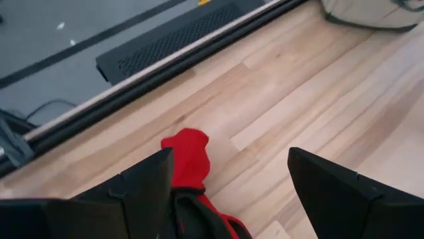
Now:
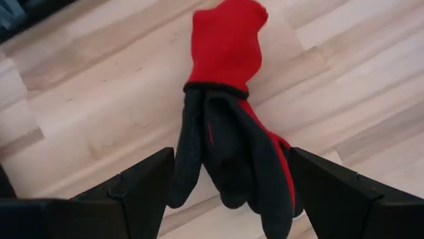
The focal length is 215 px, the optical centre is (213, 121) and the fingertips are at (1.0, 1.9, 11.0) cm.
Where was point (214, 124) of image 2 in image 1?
[183, 216]
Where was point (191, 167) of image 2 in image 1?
out of view
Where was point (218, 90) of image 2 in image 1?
[183, 192]
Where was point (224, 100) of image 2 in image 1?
[188, 198]
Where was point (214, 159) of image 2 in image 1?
out of view
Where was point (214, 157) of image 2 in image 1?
out of view
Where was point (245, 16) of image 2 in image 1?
[194, 140]
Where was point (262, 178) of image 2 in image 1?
out of view
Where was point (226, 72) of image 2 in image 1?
[187, 178]
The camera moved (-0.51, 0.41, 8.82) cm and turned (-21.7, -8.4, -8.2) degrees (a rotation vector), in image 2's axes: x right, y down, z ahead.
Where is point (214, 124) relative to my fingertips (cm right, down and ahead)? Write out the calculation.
Match in image 1: (183, 216)
Lens distortion: small
Corrected for the turn = (183, 216) rotated by (21.7, 8.4, 8.2) degrees = (210, 126)
Shift in x = 210 - 214 = -4 px, too small to triangulate
Estimated depth ≈ 15.8 cm
Right of the camera = (x - centre x) · depth / focal length = (214 - 213) · 15.8 / 215 = 0.1 cm
Down from the camera = (y - centre y) · depth / focal length = (124 - 121) · 15.8 / 215 = 0.2 cm
Offset = (right, down, depth) - fingertips = (0.1, 0.2, 15.8) - (1.0, 1.9, 11.0) = (-0.9, -1.7, 4.8) cm
If I closed now, would that point be between the fingertips? no
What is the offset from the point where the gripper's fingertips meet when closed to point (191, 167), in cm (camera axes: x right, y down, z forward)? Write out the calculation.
Match in image 1: out of view, so can't triangulate
Estimated depth ≈ 16.5 cm
Right of the camera = (x - centre x) · depth / focal length = (191 - 213) · 16.5 / 215 = -1.7 cm
Down from the camera = (y - centre y) · depth / focal length = (167 - 121) · 16.5 / 215 = 3.5 cm
Offset = (right, down, depth) - fingertips = (-1.7, 3.5, 16.5) - (1.0, 1.9, 11.0) = (-2.7, 1.6, 5.5) cm
If I closed now, would that point be between the fingertips? no
